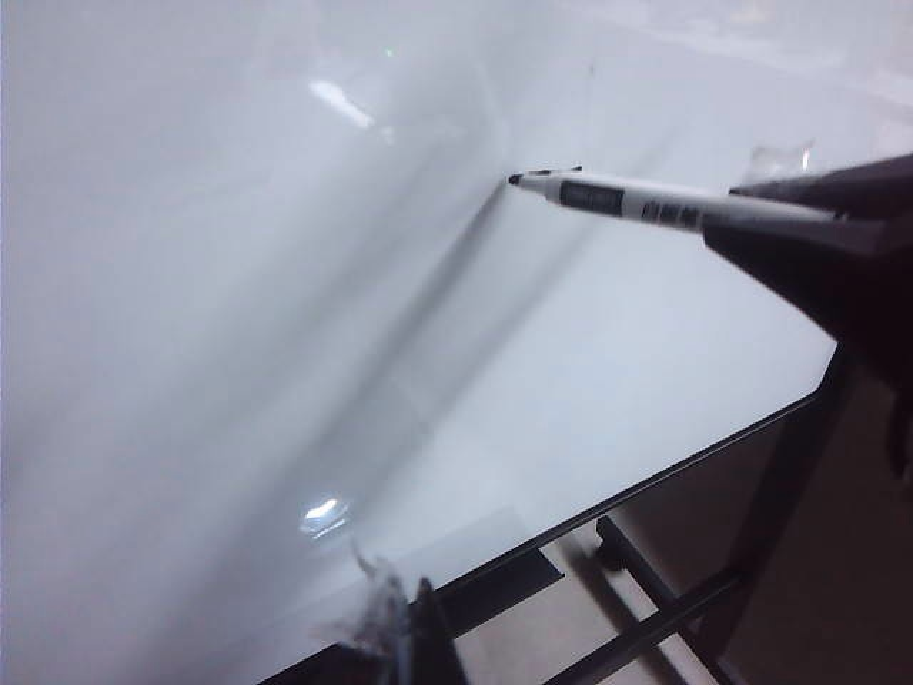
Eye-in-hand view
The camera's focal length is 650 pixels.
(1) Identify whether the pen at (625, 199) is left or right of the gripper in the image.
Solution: right
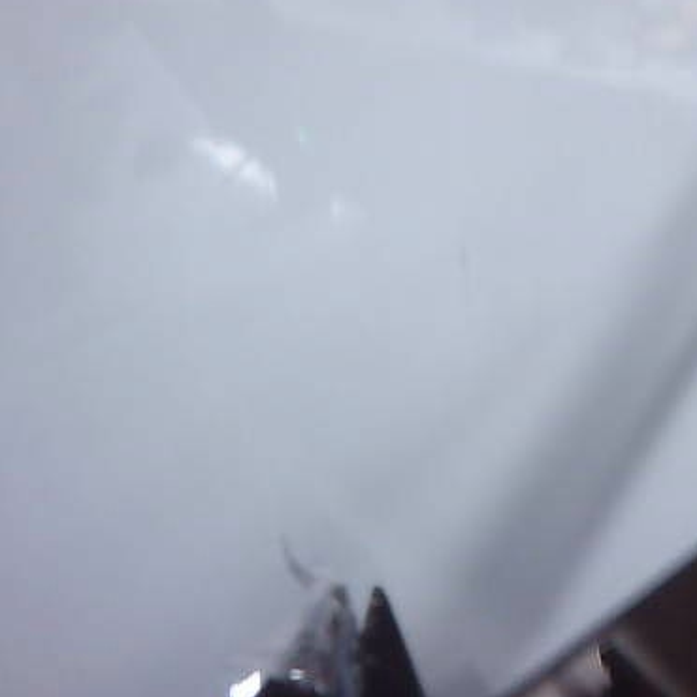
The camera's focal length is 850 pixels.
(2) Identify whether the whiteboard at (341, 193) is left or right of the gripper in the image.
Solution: left
